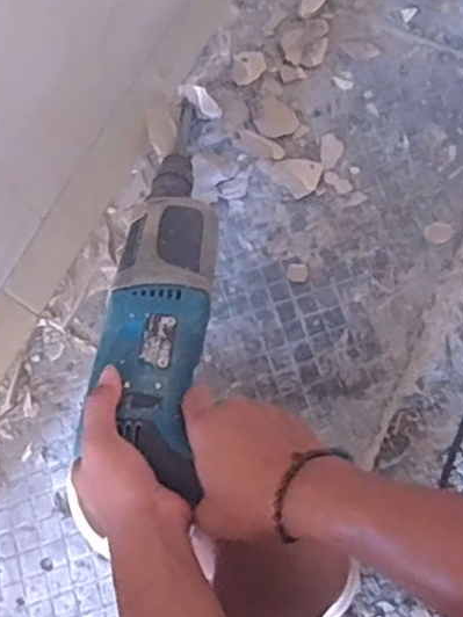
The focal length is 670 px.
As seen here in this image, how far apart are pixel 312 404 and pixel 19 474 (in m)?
0.295

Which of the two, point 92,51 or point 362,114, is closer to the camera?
point 92,51

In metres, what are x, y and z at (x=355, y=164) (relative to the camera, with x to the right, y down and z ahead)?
(0.139, -0.162, 0.737)

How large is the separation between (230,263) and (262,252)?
37 mm

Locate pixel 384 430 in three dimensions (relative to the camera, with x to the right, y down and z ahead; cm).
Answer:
(15.0, 11.9, 67.4)

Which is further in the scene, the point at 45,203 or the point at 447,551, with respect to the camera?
the point at 45,203

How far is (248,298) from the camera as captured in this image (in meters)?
0.709

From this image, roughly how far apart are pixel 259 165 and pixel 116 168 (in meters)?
0.158

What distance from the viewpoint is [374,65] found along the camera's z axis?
0.766m

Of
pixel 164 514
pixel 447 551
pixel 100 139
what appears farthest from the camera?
pixel 100 139

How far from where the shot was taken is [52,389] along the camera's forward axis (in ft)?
2.296

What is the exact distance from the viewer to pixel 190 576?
0.449 m

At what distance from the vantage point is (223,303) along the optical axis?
0.712 metres

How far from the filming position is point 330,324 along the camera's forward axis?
2.282 ft

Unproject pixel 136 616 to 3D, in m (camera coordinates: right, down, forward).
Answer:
(-0.056, 0.181, 0.420)

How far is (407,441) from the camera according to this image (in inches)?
27.18

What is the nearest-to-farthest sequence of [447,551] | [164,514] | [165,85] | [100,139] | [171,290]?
[447,551] < [164,514] < [171,290] < [100,139] < [165,85]

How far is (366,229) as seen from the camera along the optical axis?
2.358 ft

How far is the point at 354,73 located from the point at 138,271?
0.382 meters

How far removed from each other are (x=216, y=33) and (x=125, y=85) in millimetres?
195

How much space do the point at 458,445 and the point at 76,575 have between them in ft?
1.270

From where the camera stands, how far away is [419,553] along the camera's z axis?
395 millimetres
